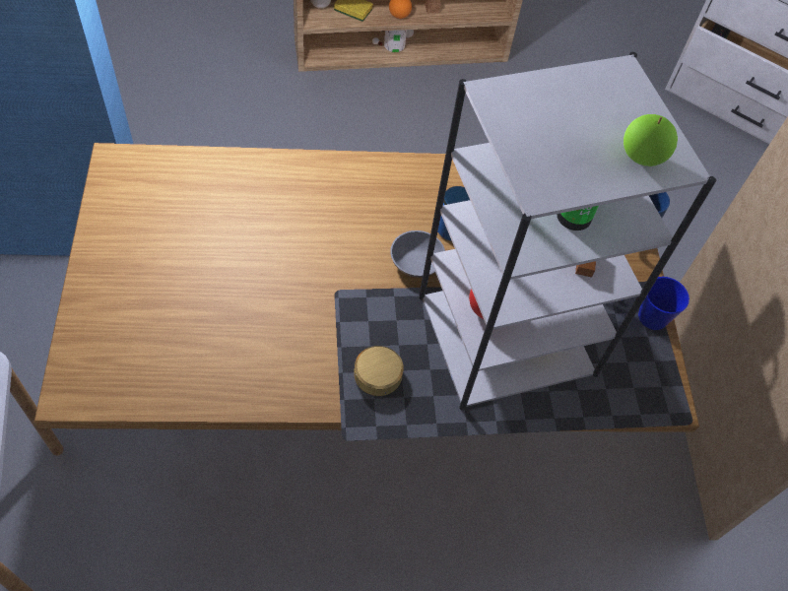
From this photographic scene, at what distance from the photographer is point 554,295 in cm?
129.4

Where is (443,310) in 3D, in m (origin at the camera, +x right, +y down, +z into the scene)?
(0.092, 0.028, 1.581)

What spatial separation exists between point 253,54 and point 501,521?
172.3cm

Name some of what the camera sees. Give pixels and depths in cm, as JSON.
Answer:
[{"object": "can", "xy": [378, 370], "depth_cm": 147.2}]

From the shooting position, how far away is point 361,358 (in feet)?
4.865

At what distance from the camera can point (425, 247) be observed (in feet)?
5.427

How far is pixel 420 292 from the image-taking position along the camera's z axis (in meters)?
1.582

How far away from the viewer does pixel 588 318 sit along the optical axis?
1.436 m

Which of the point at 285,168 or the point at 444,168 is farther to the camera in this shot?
the point at 285,168

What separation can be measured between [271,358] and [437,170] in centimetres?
54.8

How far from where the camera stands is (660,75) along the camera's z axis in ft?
9.654

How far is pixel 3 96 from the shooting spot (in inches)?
72.97

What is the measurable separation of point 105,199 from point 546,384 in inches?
36.02

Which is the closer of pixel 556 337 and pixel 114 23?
pixel 556 337

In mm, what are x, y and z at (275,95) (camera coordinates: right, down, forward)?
(-383, -647, 2754)

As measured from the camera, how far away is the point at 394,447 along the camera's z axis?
84.04 inches

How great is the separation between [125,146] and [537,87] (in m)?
0.950

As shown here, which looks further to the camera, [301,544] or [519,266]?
[301,544]
